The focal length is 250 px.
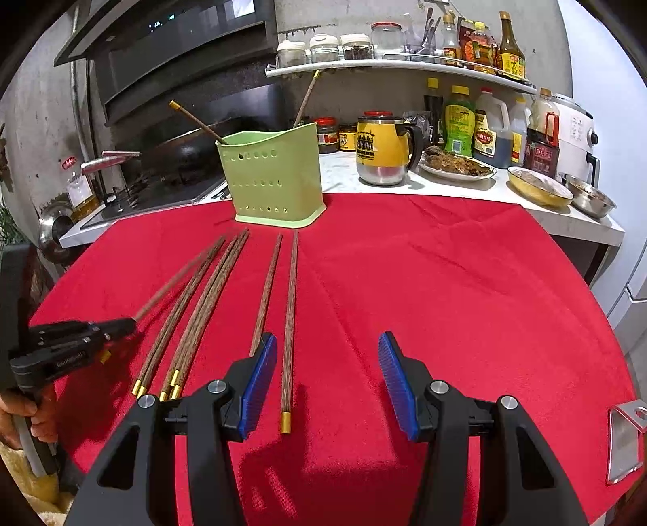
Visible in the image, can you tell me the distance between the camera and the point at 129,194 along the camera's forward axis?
0.702m

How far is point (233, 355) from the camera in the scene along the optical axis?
0.625 ft

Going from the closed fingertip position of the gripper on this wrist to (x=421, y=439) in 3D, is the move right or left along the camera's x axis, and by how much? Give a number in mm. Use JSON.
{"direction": "right", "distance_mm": 28}

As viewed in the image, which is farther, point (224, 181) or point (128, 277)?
point (224, 181)

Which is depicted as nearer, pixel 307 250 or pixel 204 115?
pixel 307 250

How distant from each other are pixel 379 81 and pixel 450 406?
84.0 centimetres

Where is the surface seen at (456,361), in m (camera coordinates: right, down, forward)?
(0.101, 0.066, 0.166)

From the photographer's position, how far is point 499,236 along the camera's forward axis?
284 millimetres

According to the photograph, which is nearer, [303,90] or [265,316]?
[265,316]

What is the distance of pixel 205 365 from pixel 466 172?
56.3 centimetres

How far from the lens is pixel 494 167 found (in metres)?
0.582

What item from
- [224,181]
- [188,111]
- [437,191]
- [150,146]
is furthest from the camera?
[150,146]

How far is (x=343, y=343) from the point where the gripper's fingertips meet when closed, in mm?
68

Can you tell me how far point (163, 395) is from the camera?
15.3 centimetres

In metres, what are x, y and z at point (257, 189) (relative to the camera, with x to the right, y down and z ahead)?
(-0.096, -0.122, 0.325)

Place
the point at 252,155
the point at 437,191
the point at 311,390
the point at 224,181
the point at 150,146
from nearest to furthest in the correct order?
the point at 311,390 < the point at 252,155 < the point at 437,191 < the point at 224,181 < the point at 150,146

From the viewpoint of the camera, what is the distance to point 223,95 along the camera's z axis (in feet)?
2.155

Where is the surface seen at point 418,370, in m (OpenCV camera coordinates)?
(0.035, 0.036, 0.085)

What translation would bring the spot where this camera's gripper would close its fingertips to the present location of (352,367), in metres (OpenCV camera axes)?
(0.018, 0.031, 0.046)

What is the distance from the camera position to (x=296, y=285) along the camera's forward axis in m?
0.251

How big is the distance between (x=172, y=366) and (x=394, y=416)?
184mm

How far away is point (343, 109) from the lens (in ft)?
2.194

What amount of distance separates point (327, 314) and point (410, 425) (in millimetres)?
156

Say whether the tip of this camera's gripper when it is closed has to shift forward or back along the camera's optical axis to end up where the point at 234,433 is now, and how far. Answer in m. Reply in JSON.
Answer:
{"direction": "back", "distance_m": 0.069}

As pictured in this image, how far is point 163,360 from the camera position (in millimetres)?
187

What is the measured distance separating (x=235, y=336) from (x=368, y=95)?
0.779 metres

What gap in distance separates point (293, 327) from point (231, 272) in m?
0.118
